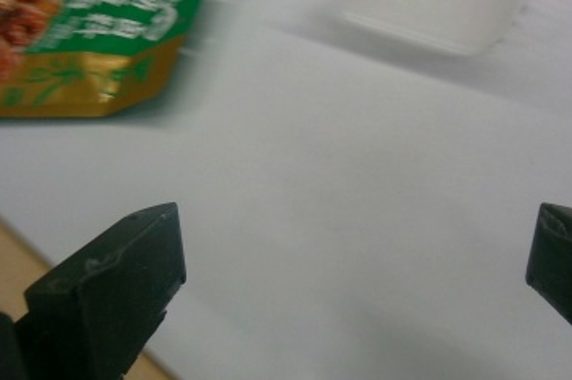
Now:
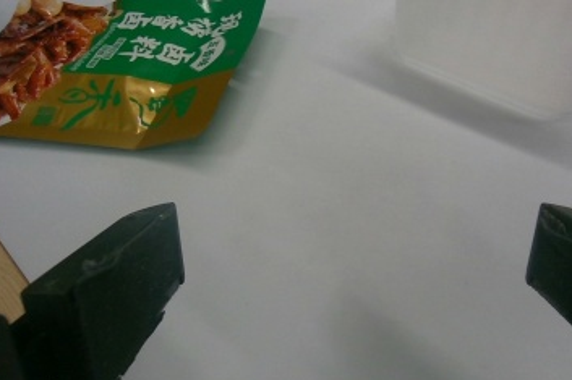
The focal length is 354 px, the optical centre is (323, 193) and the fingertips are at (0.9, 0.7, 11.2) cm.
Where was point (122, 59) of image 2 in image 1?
[80, 37]
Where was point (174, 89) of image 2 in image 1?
[132, 60]
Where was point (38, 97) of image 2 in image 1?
[5, 80]
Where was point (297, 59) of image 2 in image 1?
[246, 24]
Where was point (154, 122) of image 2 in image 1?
[119, 91]
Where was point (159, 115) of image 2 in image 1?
[122, 85]
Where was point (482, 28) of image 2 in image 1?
out of view
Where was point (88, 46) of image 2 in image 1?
[46, 28]
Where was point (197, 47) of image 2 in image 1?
[149, 20]
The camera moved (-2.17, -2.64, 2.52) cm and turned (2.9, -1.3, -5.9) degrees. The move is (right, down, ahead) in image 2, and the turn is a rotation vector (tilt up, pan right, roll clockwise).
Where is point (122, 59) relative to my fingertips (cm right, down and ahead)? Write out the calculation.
Same point in image 1: (80, 37)
Lens distortion: small
With the camera's turn undone = (80, 37) rotated by (-2.9, 1.3, 5.9) degrees = (112, 37)
Parallax in y = 37 - 59 = -22 px
Pixels from centre = 37 - 193 = -156 px
Depth = (focal length × move down - pixels from centre × move ahead) / parallax = (354 × (-2.64) - (-156) × 2.52) / (-22) = (-934.56 - (-393.12)) / (-22) = -541.44 / (-22) = 24.6 cm
Right of the camera ≈ -14.1 cm
Down from the camera ≈ -9.5 cm
Offset = (right, down, depth) - fingertips = (-14.1, -9.5, 24.6) - (0.9, 0.7, 11.2) = (-15.0, -10.2, 13.4) cm
Between the fingers? no
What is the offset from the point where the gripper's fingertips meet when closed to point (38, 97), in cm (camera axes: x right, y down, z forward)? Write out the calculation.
Same point in image 1: (5, 80)
Lens distortion: small
With the camera's turn undone = (5, 80) rotated by (-2.9, 1.3, 5.9) degrees = (36, 71)
Parallax in y = 71 - 97 = -26 px
Pixels from centre = 71 - 193 = -122 px
Depth = (focal length × move down - pixels from centre × move ahead) / parallax = (354 × (-2.64) - (-122) × 2.52) / (-26) = (-934.56 - (-307.44)) / (-26) = -627.12 / (-26) = 24.1 cm
Right of the camera ≈ -19.7 cm
Down from the camera ≈ -6.7 cm
Offset = (right, down, depth) - fingertips = (-19.7, -6.7, 24.1) - (0.9, 0.7, 11.2) = (-20.6, -7.4, 12.9) cm
Between the fingers? no
